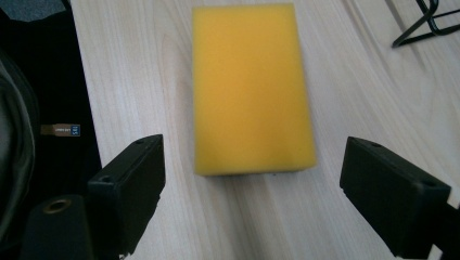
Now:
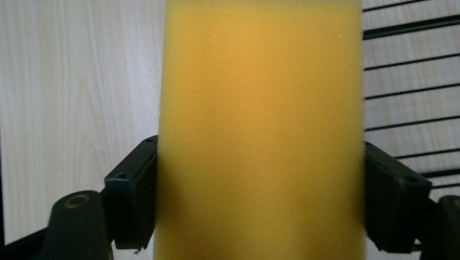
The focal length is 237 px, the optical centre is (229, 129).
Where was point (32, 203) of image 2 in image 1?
[117, 98]
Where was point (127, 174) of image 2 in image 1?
on the gripper
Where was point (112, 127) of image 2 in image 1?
[189, 24]
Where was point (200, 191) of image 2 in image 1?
out of view
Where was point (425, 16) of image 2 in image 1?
out of view
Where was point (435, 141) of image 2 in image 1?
out of view
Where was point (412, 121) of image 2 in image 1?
out of view
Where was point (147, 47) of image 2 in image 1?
out of view
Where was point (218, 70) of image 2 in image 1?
out of view
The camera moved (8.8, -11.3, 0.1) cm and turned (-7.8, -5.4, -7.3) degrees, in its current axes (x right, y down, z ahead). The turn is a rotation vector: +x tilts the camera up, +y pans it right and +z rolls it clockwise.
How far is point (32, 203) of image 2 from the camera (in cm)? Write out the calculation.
Same point in image 1: (117, 98)
Lens distortion: small
With the camera's turn undone = (117, 98) rotated by (7.8, 5.4, 7.3) degrees = (147, 54)
Parallax in y = 54 - 203 = -149 px
Pixels from centre = 54 - 129 = -75 px
Depth = (focal length * move down - pixels from centre * move ahead) / parallax = (237 * (-11.3) - (-75) * 0.1) / (-149) = (-2678.1 - (-7.5)) / (-149) = -2670.6 / (-149) = 17.9 cm
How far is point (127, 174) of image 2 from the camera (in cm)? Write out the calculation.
Same point in image 1: it moves with the camera, so can't triangulate
Depth by eye ≈ 6.4 cm
